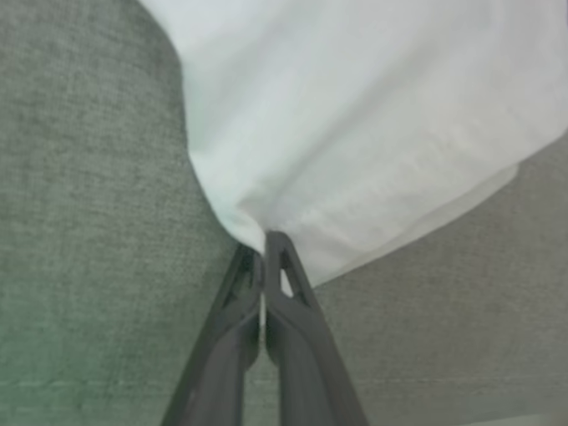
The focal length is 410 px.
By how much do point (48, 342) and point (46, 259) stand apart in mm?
17

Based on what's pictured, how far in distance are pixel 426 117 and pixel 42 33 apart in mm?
98

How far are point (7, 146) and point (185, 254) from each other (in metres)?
0.04

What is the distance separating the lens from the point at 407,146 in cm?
11.6

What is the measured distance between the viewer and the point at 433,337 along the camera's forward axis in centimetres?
13.3

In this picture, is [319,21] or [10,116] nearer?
[10,116]

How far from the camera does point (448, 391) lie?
14.0cm

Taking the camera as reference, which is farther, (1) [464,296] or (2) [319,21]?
(1) [464,296]

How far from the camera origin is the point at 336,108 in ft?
0.35

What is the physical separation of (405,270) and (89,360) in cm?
9.0

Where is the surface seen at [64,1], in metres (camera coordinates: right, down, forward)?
(-0.039, -0.038, 0.070)

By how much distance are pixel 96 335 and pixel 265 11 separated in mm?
80

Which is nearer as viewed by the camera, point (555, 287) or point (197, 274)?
point (197, 274)

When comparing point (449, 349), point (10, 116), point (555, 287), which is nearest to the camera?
point (10, 116)

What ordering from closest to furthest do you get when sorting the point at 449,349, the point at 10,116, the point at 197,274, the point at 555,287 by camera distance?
the point at 10,116, the point at 197,274, the point at 449,349, the point at 555,287

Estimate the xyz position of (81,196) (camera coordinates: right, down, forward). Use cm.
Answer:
(-3.8, -0.3, 7.4)

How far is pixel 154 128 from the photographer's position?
82 millimetres

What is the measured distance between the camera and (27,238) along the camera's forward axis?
7.0 cm

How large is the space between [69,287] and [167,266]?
1.9 cm

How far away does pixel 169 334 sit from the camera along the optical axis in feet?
0.28

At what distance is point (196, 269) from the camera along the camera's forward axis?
0.09 metres

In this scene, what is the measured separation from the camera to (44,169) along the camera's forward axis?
0.231 ft

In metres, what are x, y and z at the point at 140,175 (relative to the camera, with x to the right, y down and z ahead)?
(-0.029, -0.008, 0.080)
